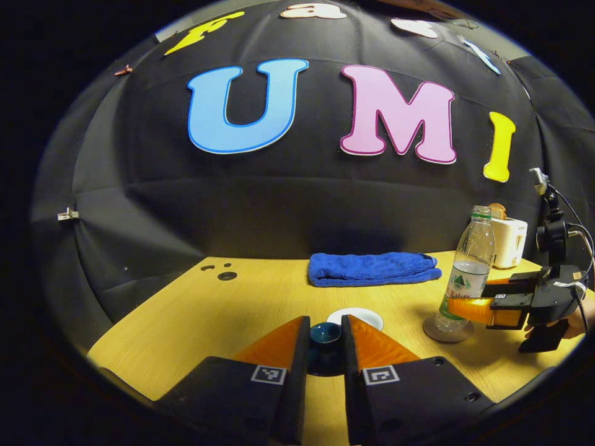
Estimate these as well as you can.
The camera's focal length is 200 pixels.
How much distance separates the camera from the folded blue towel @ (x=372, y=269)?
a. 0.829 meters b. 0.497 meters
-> b
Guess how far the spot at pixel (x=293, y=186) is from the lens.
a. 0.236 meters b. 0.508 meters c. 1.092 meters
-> b
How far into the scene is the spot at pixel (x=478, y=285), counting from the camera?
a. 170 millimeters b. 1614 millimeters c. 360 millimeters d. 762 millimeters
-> a
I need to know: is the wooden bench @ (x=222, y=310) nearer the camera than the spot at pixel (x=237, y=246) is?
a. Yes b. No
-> a
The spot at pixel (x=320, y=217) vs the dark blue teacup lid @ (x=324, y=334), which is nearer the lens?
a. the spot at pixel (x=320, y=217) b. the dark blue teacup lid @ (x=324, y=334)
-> b
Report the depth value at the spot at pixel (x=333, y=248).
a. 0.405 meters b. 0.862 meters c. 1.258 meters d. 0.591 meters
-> d
